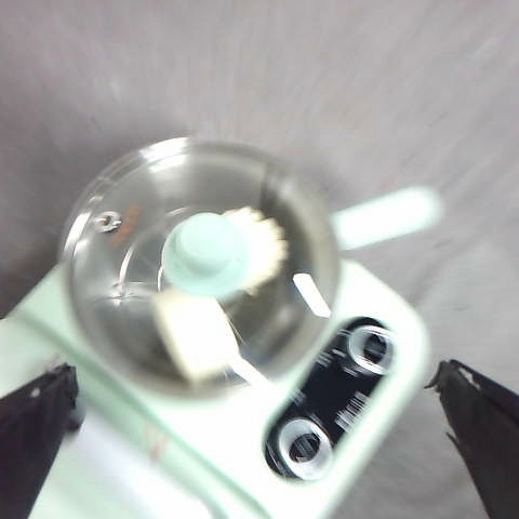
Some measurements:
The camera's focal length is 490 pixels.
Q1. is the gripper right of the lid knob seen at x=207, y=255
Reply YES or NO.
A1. YES

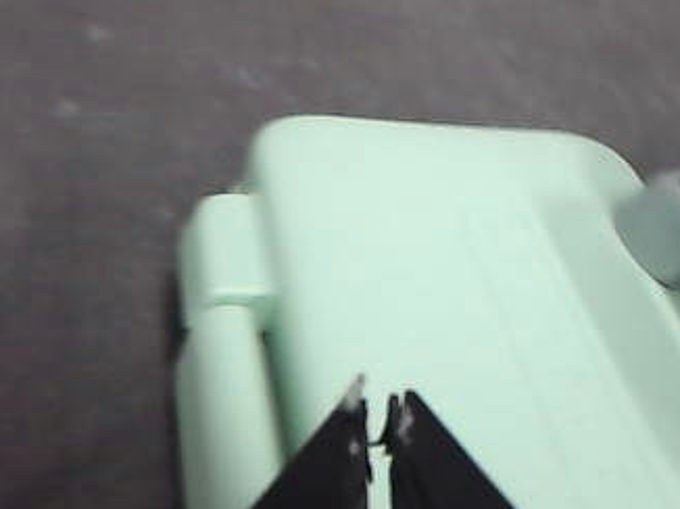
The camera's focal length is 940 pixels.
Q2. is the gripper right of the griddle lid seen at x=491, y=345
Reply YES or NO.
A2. NO

